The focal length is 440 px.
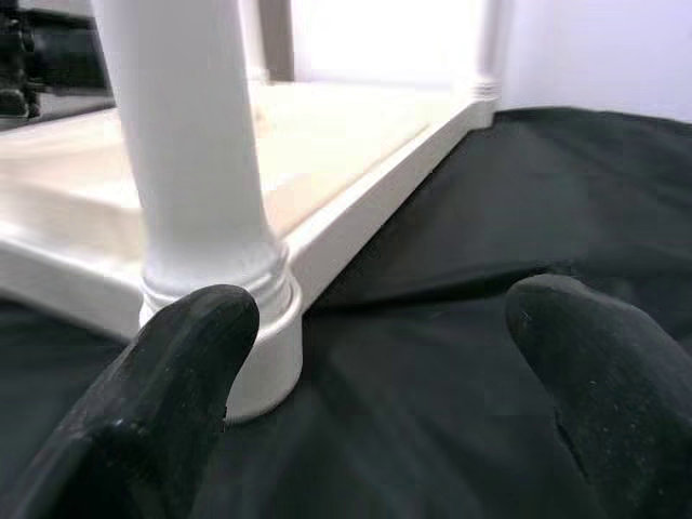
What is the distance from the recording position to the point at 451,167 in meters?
0.414

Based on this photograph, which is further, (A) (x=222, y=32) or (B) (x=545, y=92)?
(B) (x=545, y=92)

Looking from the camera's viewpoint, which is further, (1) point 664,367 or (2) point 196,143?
(2) point 196,143

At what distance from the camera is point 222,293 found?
9.0cm

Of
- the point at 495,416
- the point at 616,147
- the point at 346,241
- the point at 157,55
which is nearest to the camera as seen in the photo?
the point at 157,55

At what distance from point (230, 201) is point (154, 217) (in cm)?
2.3

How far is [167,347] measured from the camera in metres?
0.068

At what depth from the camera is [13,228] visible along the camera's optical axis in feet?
0.620

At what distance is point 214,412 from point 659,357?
0.072 metres

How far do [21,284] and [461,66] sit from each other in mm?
520

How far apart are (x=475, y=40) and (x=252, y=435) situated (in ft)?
1.735

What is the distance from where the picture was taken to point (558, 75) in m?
0.518

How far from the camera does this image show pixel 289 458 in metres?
0.134

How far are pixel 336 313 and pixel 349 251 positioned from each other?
41mm

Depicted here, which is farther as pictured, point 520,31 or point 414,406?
point 520,31

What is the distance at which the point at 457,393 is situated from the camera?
15.8 cm

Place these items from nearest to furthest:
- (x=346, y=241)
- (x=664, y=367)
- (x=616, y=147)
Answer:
1. (x=664, y=367)
2. (x=346, y=241)
3. (x=616, y=147)

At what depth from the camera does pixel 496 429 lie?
0.467 feet

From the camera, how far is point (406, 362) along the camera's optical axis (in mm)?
174

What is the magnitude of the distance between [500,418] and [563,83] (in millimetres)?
499

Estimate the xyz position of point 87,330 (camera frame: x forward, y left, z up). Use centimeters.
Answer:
(18.8, 11.2, -3.3)

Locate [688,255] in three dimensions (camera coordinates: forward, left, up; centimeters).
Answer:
(24.7, -19.4, -0.1)

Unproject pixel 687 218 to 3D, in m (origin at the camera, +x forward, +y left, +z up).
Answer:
(0.296, -0.233, 0.024)
